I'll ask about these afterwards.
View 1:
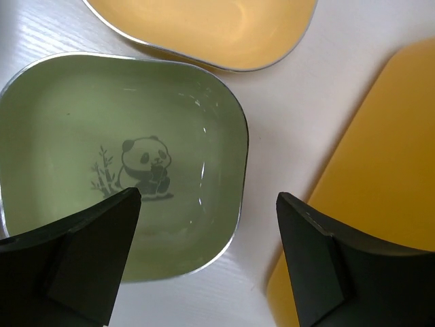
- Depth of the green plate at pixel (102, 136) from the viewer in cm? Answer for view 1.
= 18.1
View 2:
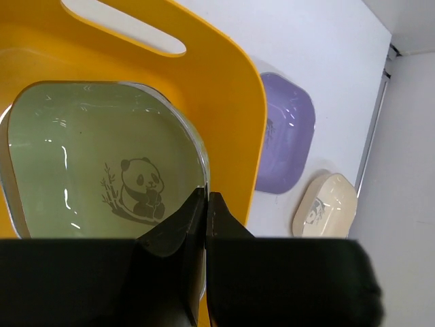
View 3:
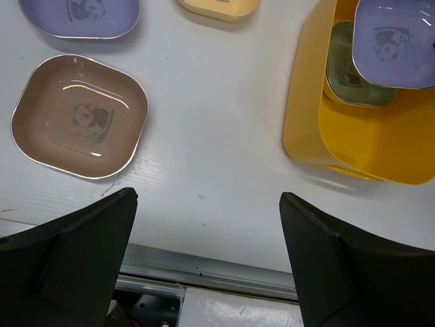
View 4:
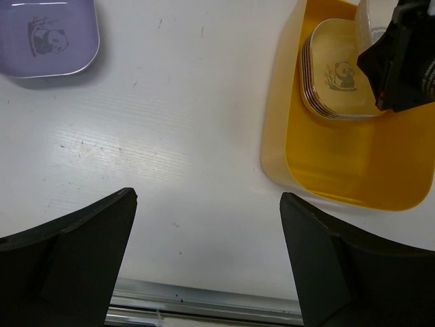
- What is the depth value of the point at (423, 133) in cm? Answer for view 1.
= 15.2
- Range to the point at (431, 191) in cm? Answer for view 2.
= 52.3
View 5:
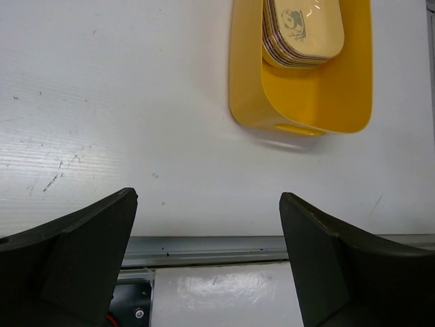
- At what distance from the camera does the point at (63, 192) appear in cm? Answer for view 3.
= 34.1
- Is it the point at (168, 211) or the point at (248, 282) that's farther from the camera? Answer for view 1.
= point at (248, 282)
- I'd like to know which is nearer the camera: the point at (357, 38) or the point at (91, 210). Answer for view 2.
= point at (91, 210)
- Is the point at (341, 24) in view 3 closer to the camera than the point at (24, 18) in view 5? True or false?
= false
